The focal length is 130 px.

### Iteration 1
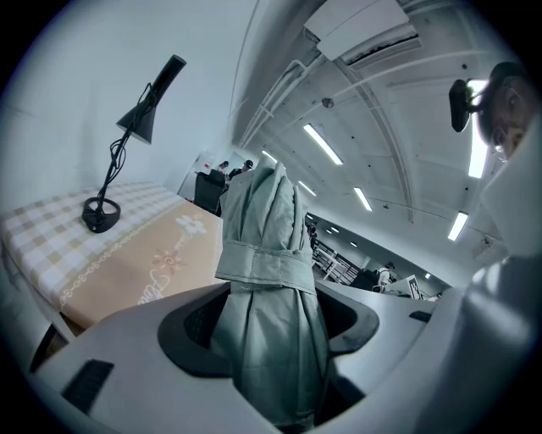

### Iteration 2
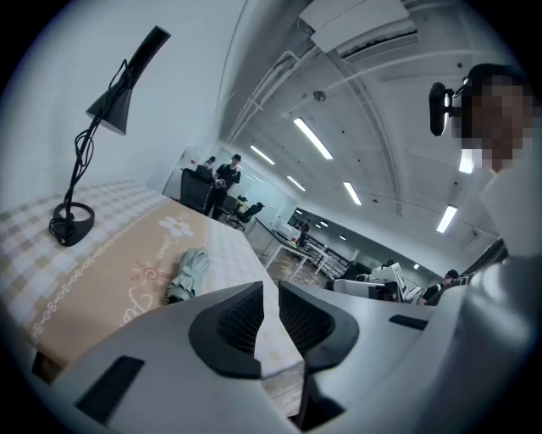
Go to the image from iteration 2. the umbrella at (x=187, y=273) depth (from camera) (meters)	0.28
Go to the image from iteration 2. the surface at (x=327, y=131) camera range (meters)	2.85
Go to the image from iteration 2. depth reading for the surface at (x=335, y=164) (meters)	3.98
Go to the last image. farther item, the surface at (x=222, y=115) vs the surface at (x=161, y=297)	surface at (x=222, y=115)
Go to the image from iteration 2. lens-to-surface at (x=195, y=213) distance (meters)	0.87
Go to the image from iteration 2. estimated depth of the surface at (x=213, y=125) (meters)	2.39
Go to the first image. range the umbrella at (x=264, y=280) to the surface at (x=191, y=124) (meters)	1.60
